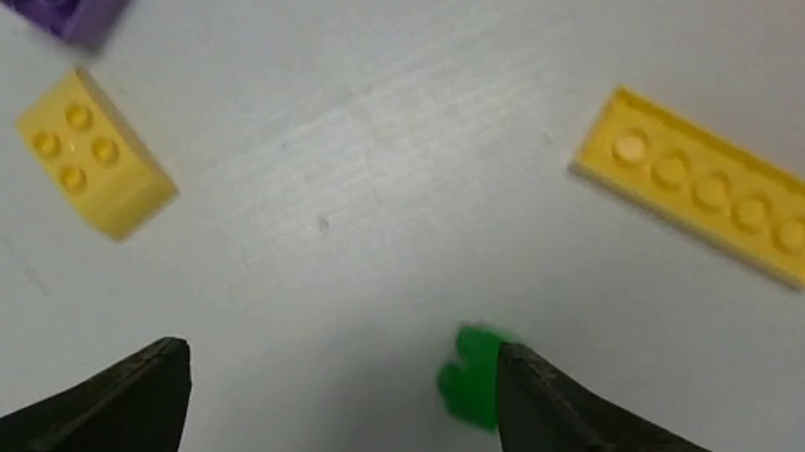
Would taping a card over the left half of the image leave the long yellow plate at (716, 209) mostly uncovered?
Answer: yes
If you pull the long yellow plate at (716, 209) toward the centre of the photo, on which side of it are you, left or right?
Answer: left
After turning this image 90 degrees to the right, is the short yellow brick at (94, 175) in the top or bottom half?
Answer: top
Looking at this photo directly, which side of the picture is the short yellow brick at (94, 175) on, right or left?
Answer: left
